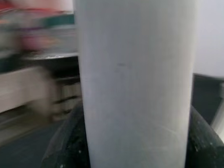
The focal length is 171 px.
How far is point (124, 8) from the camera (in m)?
0.048
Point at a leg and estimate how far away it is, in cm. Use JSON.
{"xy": [135, 86], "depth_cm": 5.0}
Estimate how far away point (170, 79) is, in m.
0.051
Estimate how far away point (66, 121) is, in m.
0.066
